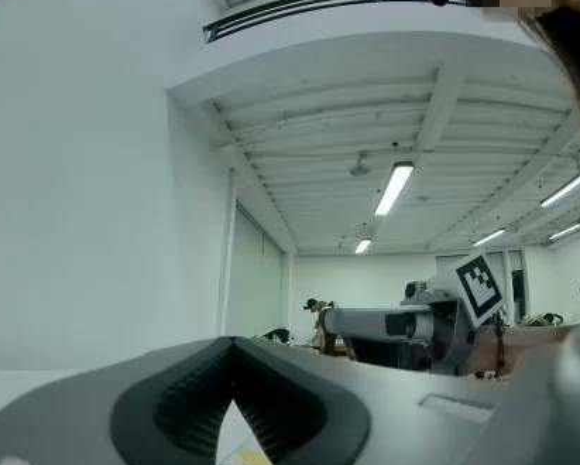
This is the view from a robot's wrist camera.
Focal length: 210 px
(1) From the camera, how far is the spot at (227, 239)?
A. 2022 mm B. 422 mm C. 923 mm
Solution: A
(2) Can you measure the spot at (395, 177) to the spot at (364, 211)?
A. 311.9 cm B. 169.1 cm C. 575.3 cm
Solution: B
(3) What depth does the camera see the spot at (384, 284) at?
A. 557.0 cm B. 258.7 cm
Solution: A
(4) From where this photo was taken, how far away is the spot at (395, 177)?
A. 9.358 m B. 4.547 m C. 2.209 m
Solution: C
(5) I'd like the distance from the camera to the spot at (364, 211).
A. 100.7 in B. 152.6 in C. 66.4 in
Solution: B
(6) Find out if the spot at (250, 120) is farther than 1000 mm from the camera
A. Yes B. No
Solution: A
